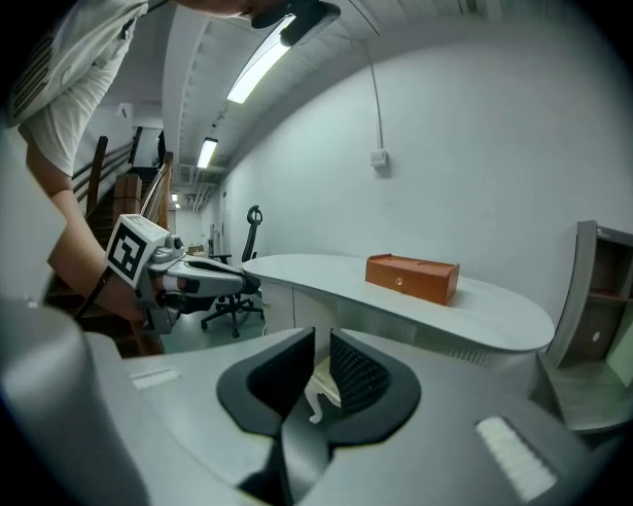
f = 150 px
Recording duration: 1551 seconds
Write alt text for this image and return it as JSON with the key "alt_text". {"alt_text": "Wide-angle gripper view of a workspace with an orange-brown box on a curved white table, a staircase and a person at the left."}
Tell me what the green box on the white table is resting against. The box is orange-brown, not green.
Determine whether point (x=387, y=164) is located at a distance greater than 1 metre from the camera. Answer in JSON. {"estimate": false}
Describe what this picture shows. A fisheye view from a gripper shows a white-walled room with a curved white table, a box, an office chair, a staircase and a person holding a device with a black-and-white marker.
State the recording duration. The recording duration is 1551 seconds.
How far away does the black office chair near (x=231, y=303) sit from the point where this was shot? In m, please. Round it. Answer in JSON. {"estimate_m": 1.5}
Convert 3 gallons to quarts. 12 quarts
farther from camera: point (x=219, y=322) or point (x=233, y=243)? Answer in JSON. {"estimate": "point (x=233, y=243)"}
